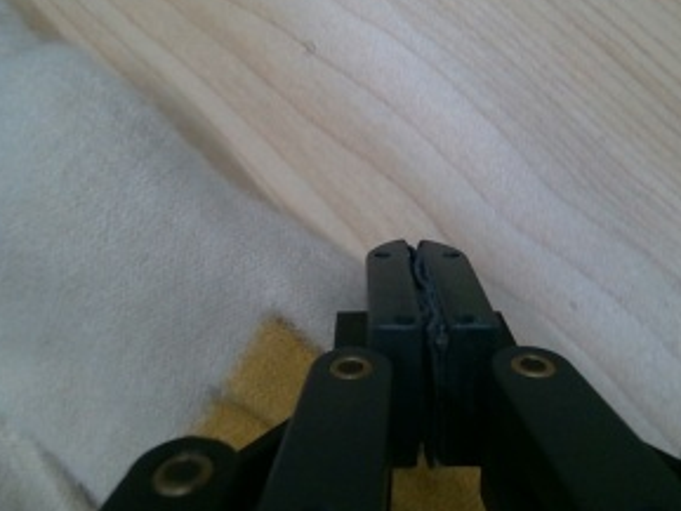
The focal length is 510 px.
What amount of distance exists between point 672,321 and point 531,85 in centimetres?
6.5

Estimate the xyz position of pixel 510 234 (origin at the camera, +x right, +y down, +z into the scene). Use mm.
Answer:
(40, -5, 118)

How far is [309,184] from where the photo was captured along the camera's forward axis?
0.126 metres

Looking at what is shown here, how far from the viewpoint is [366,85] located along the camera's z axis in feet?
0.426

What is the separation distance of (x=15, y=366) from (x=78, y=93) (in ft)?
0.198

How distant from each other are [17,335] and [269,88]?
0.079 meters

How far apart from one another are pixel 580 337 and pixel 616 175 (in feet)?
0.131

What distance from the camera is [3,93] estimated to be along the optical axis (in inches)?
4.99

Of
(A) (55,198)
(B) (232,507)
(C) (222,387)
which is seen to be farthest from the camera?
(A) (55,198)

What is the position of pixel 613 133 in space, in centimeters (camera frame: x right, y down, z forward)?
(6.7, -3.0, 12.0)

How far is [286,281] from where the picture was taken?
96 millimetres

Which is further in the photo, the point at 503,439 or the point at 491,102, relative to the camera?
the point at 491,102

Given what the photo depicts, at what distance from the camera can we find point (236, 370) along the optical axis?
9.4cm

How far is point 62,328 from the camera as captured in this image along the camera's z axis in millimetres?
98

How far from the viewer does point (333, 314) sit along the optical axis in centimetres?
9.5

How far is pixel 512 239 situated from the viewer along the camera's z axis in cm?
11.7

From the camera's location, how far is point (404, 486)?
3.42 inches

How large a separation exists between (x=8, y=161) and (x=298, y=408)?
0.104 meters

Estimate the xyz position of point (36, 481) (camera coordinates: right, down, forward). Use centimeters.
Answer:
(-5.5, 4.1, 9.6)

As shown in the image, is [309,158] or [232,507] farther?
[309,158]

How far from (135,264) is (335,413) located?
0.054 meters

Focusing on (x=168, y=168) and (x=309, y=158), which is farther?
(x=309, y=158)

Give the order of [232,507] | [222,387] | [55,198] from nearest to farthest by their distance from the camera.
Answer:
[232,507] < [222,387] < [55,198]
